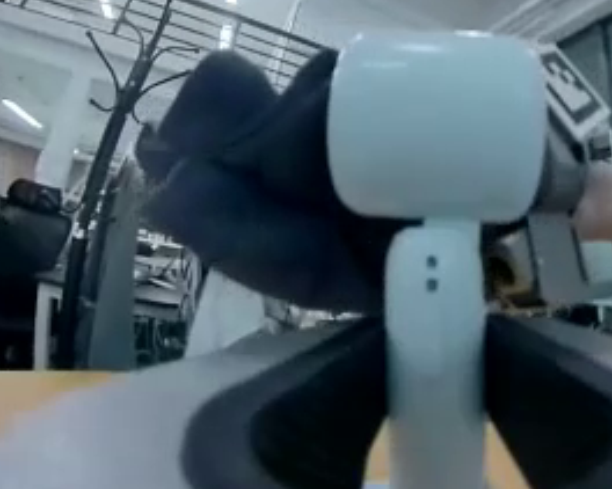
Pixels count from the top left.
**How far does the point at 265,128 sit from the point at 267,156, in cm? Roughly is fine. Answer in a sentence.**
The point at 267,156 and the point at 265,128 are 1 cm apart.

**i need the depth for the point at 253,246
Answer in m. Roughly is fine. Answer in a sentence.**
In this image, the depth of the point at 253,246 is roughly 0.13 m.

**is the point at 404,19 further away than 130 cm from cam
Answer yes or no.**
yes

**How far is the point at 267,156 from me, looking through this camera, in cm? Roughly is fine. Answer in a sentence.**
From where the picture was taken, the point at 267,156 is about 12 cm away.

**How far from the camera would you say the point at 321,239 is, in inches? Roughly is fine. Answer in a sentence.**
Looking through the camera, the point at 321,239 is about 5 in away.

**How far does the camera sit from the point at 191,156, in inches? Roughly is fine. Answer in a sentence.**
The point at 191,156 sits 5 in from the camera.

